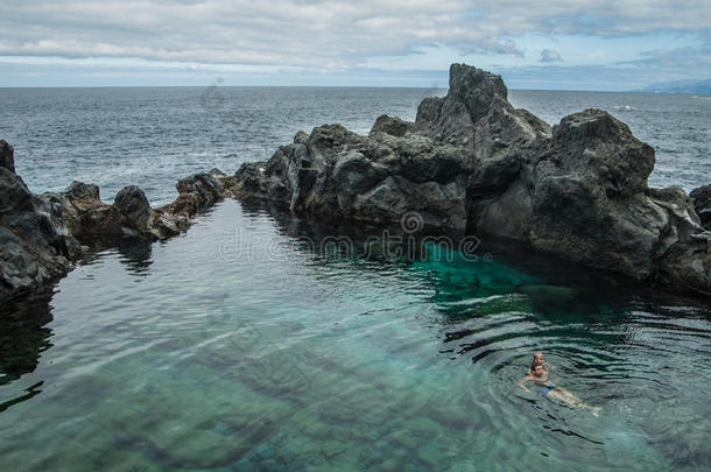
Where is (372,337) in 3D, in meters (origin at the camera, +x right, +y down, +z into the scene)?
(0.69, 4.17, 21.00)

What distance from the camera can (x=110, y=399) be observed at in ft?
53.2

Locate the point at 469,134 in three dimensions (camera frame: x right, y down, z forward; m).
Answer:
(10.32, -9.21, 46.41)

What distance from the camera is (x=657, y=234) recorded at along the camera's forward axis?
27.4 m

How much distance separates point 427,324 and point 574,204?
44.3ft

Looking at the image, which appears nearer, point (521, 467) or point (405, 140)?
point (521, 467)

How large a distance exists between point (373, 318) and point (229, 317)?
645cm

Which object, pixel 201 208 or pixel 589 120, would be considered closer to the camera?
pixel 589 120

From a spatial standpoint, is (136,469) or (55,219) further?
(55,219)

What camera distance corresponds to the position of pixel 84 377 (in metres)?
17.5

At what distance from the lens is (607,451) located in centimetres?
1352

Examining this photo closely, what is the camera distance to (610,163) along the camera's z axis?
96.5 feet

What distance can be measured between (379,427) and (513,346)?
7515 mm

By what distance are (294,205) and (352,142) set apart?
7.78 metres

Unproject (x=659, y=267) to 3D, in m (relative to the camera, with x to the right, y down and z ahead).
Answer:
(16.34, 1.69, 27.50)

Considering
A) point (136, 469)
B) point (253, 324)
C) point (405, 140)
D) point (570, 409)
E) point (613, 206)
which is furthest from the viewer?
point (405, 140)

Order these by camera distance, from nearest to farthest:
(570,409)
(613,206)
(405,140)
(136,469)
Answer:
1. (136,469)
2. (570,409)
3. (613,206)
4. (405,140)

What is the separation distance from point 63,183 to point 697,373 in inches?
2292

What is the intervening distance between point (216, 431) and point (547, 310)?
1614 cm

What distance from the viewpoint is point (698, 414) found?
15180 mm

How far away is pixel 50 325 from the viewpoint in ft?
71.0

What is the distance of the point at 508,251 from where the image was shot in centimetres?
3400

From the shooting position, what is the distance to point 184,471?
13.0m
